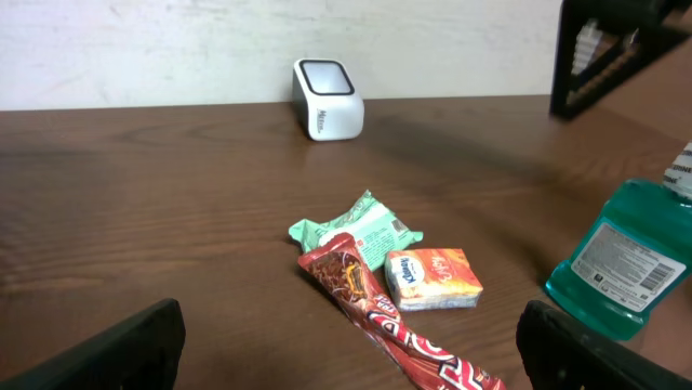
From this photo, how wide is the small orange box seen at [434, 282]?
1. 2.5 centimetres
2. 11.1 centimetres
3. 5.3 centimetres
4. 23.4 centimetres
3.

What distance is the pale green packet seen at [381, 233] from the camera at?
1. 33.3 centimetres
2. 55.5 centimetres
1.

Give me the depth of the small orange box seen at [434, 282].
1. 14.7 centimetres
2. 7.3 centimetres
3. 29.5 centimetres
3.

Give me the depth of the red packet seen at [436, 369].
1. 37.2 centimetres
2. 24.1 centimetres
2.

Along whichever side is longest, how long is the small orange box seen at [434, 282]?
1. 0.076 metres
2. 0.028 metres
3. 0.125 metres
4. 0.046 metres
1.

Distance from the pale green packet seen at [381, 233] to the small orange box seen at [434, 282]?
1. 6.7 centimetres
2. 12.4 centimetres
1.

